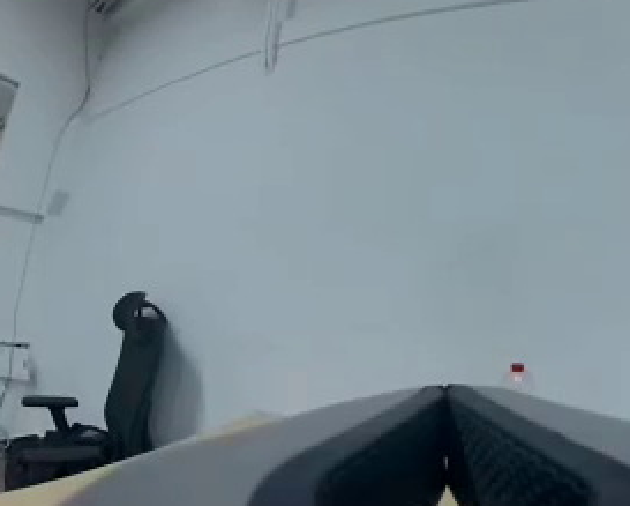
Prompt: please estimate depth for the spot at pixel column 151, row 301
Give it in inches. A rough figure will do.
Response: Around 64 inches.

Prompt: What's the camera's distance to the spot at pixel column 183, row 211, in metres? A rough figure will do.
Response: That's 1.58 metres.

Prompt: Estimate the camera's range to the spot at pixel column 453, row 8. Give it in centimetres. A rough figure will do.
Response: About 102 centimetres.

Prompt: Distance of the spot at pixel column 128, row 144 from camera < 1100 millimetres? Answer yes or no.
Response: no

